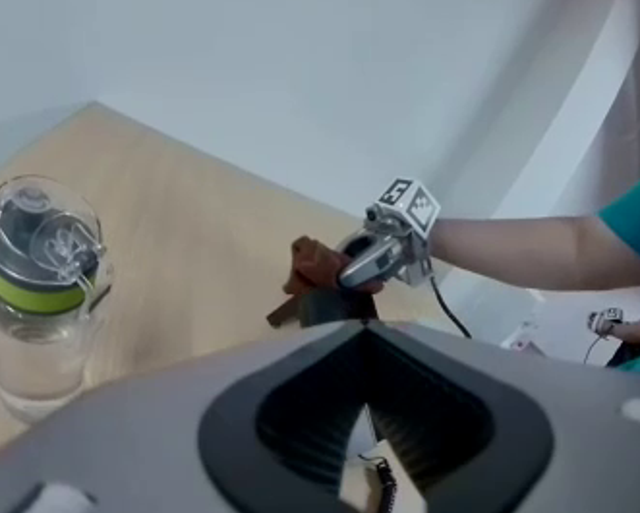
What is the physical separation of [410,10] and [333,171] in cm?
58.9

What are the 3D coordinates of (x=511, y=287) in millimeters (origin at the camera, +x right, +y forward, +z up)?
(1121, 1559, -231)

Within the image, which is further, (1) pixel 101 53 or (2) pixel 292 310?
(1) pixel 101 53

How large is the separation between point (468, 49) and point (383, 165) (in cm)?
55.6

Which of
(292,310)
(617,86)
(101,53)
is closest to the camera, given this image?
(292,310)

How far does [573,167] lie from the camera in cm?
111.8

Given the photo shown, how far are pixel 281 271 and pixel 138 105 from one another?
0.577 metres

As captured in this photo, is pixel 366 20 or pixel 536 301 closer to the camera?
pixel 366 20

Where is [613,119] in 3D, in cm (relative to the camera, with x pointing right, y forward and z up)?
(243.1, 153.2, 98.8)

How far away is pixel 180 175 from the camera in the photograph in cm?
59.1

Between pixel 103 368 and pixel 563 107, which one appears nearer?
pixel 103 368

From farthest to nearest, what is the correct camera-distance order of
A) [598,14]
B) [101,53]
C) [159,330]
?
1. [598,14]
2. [101,53]
3. [159,330]

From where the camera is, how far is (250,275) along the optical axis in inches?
18.71

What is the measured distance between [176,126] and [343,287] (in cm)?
64.1

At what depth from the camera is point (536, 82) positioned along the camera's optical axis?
2.998ft

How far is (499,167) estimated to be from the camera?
104.2 centimetres

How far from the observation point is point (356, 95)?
801 mm

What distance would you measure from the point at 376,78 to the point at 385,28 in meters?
0.161

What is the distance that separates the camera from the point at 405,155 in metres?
1.011

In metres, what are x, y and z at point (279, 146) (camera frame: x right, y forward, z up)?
(-0.126, 0.825, 0.323)

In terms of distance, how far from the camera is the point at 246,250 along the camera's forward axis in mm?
523

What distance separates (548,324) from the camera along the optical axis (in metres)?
3.183

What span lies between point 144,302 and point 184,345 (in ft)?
0.223
